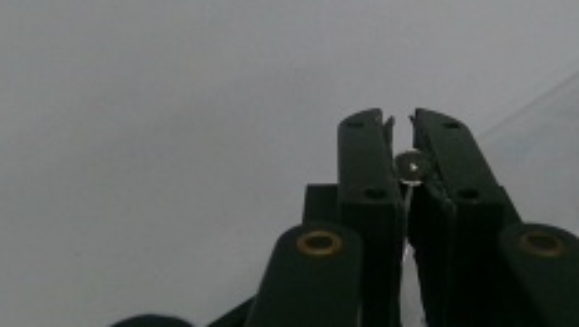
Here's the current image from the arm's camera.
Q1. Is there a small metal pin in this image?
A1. yes

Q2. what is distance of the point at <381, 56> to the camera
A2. I'd say 6.4 inches.

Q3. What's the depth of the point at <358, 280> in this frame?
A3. Maybe 2.6 inches.

